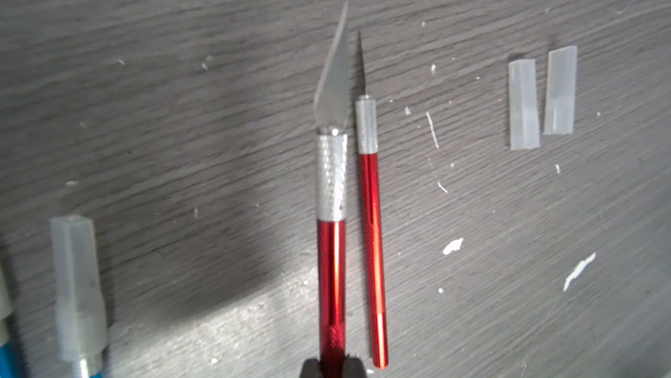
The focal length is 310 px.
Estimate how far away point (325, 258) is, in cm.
8.6
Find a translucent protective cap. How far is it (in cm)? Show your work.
Pixel: (80, 299)
Edge pixels: (72, 215), (84, 358)
Size in the image = sqrt((84 - 72)^2 + (358 - 215)^2) = 144 px
True size: about 4.1 cm
Distance from the camera = focal length * true size / size in the image = 310 * 4.1 / 144 = 8.8 cm
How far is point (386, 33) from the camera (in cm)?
12.6
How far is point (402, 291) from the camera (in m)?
0.15
